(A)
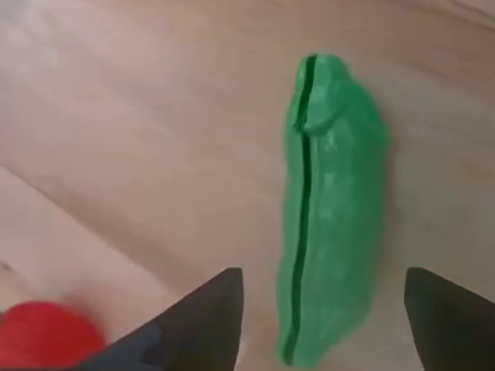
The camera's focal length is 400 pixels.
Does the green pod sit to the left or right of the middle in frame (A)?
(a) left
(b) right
b
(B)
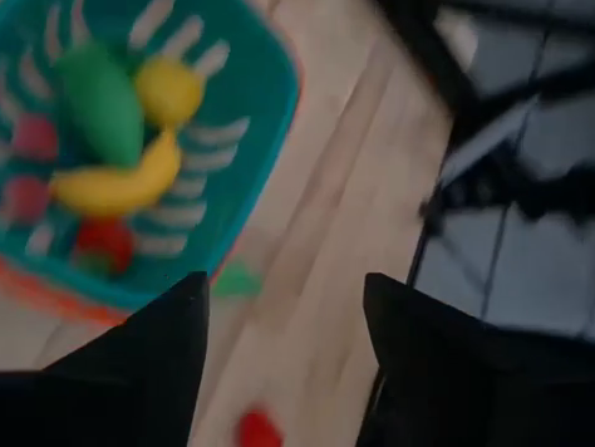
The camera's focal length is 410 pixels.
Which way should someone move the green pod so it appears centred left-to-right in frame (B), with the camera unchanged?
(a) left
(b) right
b
